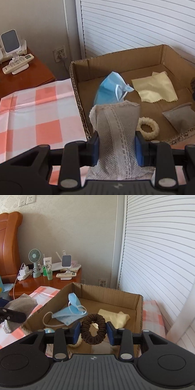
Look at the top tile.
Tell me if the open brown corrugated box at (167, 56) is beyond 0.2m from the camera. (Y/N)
Y
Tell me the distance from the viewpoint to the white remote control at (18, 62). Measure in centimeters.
59cm
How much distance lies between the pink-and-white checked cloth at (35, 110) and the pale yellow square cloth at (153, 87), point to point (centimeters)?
28cm
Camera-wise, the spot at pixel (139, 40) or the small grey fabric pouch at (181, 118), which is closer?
The small grey fabric pouch at (181, 118)
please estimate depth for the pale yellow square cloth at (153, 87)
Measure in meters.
0.35m
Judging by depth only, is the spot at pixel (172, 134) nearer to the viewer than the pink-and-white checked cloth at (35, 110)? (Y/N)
Y
